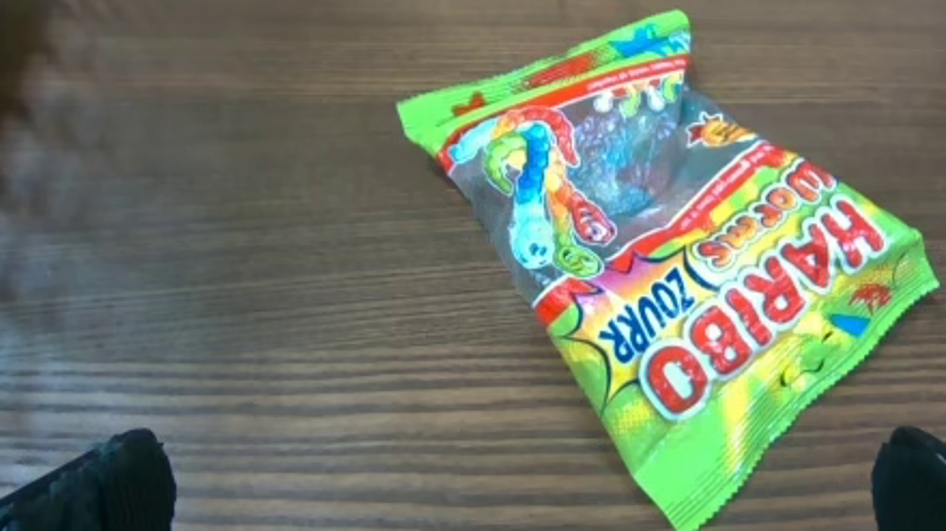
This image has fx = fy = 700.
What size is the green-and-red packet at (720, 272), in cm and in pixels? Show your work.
Real size ≈ 16.3 cm
Opposite edges: (574, 51), (807, 402)
Apparent size = √((807 - 574)² + (402 - 51)²) = 421 px
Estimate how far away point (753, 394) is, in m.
0.234
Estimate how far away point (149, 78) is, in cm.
30.3
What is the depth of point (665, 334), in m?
0.231
